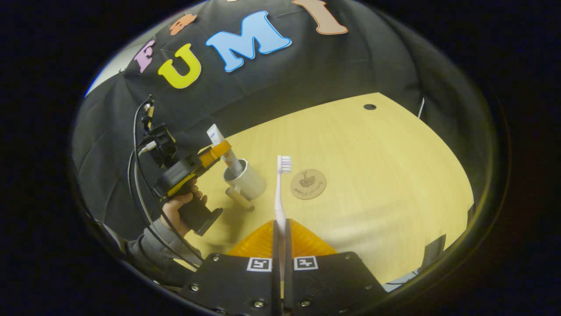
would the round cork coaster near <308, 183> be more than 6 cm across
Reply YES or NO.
YES.

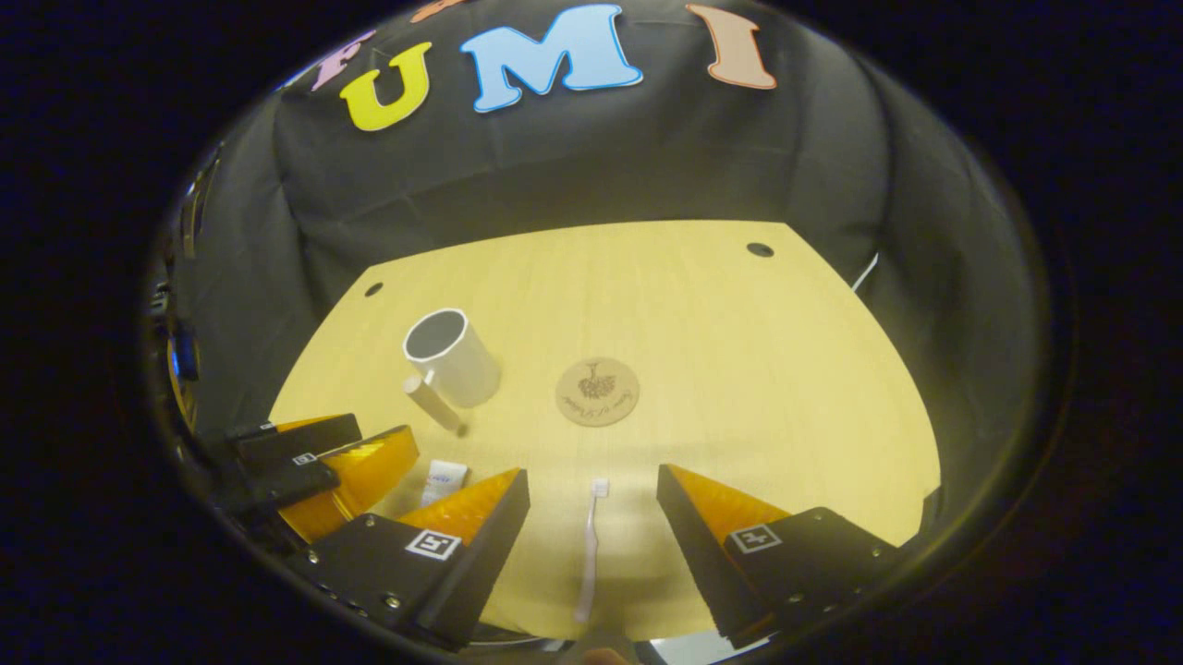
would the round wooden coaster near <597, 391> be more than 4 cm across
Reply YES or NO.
YES.

